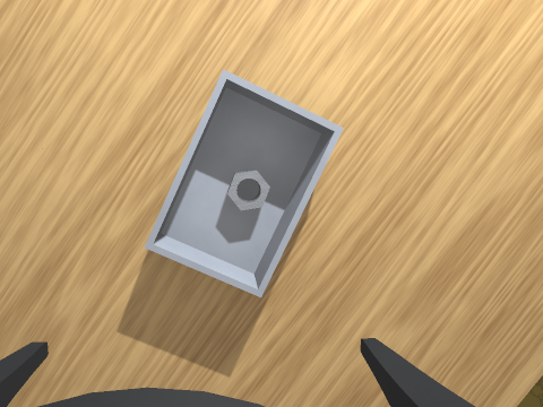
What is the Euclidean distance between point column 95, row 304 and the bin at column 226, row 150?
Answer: 22.2 cm
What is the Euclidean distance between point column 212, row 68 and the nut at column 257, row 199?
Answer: 14.3 cm
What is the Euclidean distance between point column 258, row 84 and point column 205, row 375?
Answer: 33.0 cm
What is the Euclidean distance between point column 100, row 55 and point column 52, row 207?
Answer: 16.5 cm
